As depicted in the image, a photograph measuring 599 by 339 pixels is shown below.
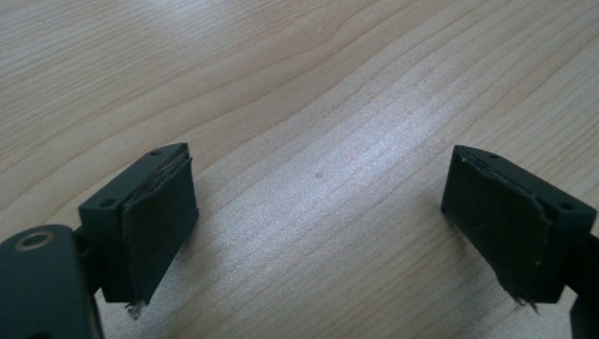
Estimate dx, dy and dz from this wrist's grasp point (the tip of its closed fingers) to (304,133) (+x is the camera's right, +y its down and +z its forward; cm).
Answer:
(-0.8, -1.6, 0.4)

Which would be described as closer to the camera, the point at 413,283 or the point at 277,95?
the point at 413,283

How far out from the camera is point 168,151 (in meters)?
0.083

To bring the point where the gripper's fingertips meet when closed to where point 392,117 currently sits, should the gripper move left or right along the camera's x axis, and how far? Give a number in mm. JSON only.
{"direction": "right", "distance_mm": 26}

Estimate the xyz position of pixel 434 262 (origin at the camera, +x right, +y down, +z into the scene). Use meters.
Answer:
(0.043, 0.030, 0.098)

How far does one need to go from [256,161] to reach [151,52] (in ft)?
0.225

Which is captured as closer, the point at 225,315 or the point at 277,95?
the point at 225,315

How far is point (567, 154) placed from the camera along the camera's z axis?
0.115 meters

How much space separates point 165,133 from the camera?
0.374 feet

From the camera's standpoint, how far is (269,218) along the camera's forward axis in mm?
103

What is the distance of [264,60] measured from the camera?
12.9 cm

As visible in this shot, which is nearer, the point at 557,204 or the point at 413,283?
the point at 557,204

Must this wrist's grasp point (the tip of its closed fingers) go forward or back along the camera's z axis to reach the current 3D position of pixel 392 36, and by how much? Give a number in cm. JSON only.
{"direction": "forward", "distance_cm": 2.5}

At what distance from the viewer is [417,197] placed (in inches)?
4.21

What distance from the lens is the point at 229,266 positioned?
0.096 m

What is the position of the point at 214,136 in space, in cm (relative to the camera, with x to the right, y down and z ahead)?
(-3.2, -1.2, 11.4)

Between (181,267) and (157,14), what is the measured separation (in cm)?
11.2

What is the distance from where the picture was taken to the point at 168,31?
0.134 m

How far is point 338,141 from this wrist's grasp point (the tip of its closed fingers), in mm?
13

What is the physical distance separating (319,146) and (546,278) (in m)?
0.074

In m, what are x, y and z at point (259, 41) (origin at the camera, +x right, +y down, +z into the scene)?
(-0.018, -0.056, 0.133)

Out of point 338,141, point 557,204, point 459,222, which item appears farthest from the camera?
point 338,141

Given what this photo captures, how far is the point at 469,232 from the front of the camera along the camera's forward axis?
0.085m

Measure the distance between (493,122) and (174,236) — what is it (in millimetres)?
122

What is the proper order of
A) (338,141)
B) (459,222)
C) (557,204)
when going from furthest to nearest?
(338,141) > (459,222) > (557,204)

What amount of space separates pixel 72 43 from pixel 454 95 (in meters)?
0.162

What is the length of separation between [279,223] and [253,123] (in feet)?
0.130
